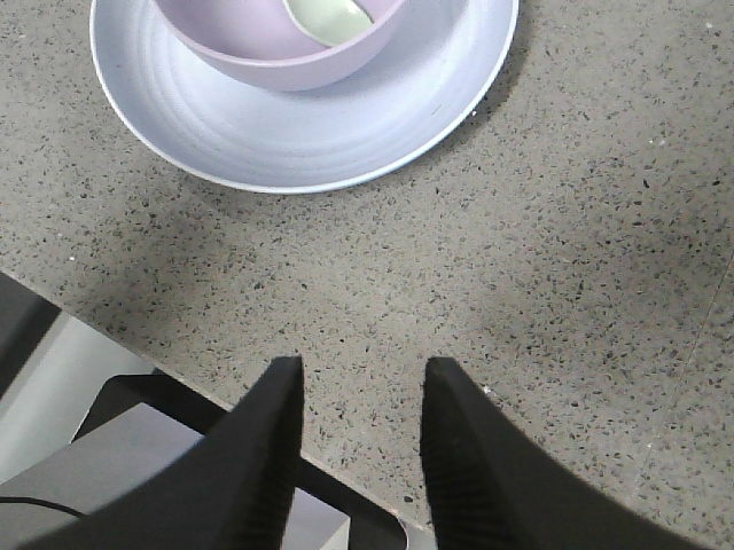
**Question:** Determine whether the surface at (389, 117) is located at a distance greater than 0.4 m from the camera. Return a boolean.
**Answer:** false

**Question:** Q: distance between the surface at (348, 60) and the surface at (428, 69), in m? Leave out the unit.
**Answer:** 0.059

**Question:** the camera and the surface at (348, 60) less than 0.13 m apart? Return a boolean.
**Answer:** false

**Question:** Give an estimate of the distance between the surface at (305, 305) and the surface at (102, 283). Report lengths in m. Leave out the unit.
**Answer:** 0.103

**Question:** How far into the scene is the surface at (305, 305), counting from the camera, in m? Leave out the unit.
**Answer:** 0.271

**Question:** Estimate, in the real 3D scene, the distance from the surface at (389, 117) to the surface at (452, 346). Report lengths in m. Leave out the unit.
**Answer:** 0.120

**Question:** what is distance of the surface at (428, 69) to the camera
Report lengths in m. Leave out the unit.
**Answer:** 0.298

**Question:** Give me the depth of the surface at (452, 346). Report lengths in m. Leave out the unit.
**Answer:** 0.261

